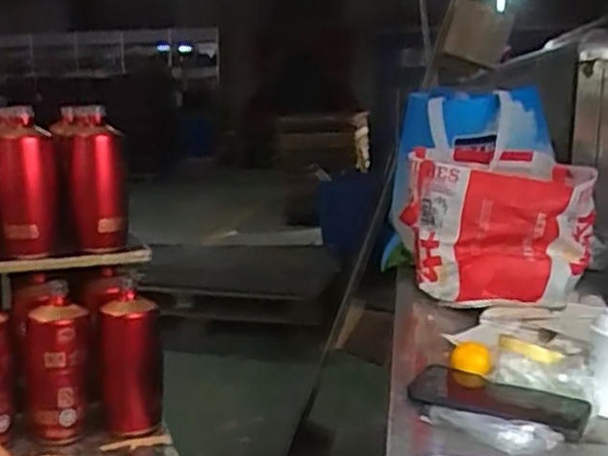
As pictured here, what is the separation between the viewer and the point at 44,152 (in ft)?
3.523

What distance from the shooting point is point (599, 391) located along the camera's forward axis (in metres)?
0.741

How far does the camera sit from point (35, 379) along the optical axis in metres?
0.943

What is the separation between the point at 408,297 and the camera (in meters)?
1.193

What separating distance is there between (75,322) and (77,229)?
167 millimetres

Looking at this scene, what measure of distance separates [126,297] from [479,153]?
0.657 metres

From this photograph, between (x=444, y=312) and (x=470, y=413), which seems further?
(x=444, y=312)

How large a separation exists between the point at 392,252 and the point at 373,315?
0.745 feet

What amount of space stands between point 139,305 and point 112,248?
134mm

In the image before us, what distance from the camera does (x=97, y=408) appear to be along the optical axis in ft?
3.543

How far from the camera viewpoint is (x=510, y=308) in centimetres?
100.9

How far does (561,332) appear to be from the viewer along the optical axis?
92.6 cm

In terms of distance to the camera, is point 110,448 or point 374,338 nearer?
point 110,448

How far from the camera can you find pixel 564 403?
744mm

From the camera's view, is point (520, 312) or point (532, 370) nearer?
point (532, 370)

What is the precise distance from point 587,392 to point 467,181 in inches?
16.41

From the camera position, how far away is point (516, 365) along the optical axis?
765 mm

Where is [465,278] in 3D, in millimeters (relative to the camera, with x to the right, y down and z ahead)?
(257, 81, 1171)

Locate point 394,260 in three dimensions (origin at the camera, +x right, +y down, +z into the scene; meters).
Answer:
(0.175, 0.063, 1.410)

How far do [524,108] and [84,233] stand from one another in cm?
78.4

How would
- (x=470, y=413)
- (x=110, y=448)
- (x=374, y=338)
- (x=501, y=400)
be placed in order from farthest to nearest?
(x=374, y=338), (x=110, y=448), (x=501, y=400), (x=470, y=413)

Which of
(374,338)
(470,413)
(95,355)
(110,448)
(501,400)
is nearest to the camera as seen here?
(470,413)

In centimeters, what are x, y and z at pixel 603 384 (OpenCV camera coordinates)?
(30.0, 15.6, 73.9)
